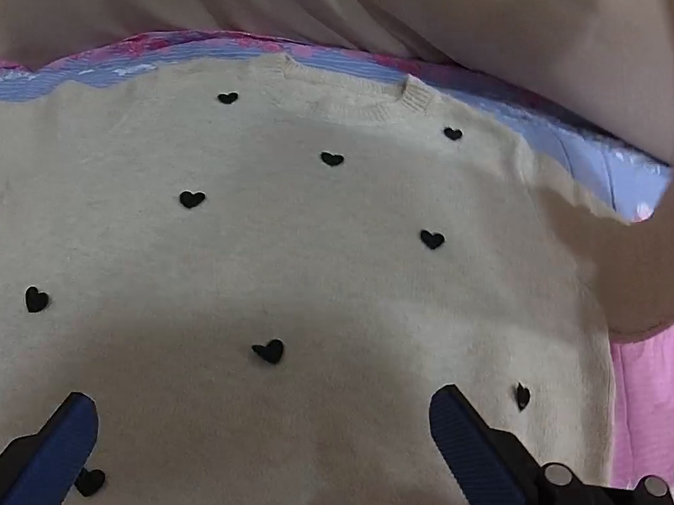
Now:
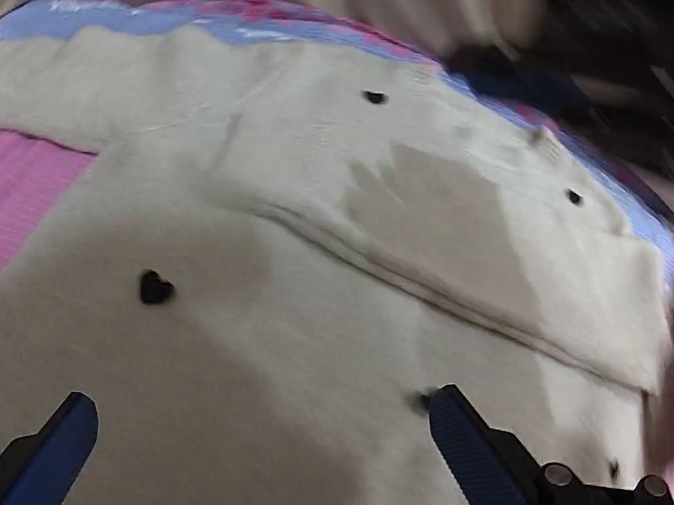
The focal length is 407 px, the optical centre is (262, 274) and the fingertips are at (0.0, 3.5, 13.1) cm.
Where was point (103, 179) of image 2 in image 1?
[2, 226]
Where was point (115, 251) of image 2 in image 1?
[12, 279]
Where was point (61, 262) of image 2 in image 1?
out of view
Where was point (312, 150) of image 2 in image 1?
[172, 161]
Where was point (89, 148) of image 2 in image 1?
out of view
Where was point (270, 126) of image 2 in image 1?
[133, 149]
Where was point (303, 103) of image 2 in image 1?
[160, 121]
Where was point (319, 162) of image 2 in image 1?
[179, 170]
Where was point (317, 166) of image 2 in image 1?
[177, 174]
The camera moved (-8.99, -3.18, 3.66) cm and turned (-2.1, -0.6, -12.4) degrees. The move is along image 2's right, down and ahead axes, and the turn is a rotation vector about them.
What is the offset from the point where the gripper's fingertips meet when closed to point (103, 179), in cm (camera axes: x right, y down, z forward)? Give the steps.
Same point in image 1: (2, 226)
Lens distortion: too large to triangulate
Depth ≈ 24.3 cm
Right of the camera ≈ -10.3 cm
Down from the camera ≈ -6.1 cm
From the fingertips = (right, down, depth) − fingertips = (-10.3, -6.1, 24.3) − (0.0, 3.5, 13.1) = (-10.3, -9.6, 11.2) cm
Is that point where the fingertips would close? no
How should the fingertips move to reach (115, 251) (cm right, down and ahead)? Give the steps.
Same point in image 1: (12, 279)
Lens distortion: too large to triangulate
Depth ≈ 21.9 cm
Right of the camera ≈ -8.3 cm
Down from the camera ≈ -1.3 cm
From the fingertips = (right, down, depth) − fingertips = (-8.3, -1.3, 21.9) − (0.0, 3.5, 13.1) = (-8.3, -4.8, 8.8) cm
Is that point where the fingertips would close? no
